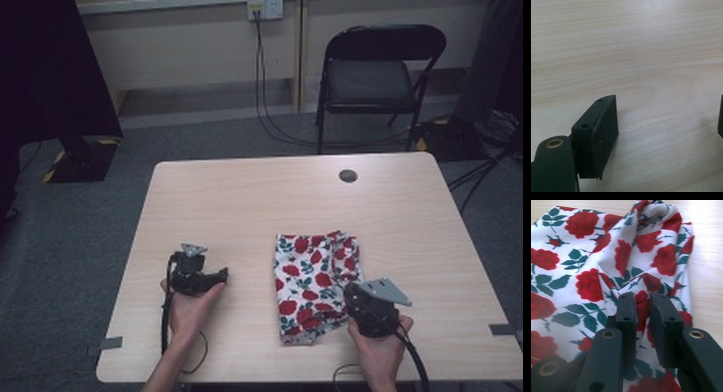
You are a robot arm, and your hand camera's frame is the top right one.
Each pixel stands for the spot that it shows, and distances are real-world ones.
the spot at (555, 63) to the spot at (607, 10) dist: 6.6 cm
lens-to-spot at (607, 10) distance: 15.6 cm
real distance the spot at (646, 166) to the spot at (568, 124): 5.4 cm
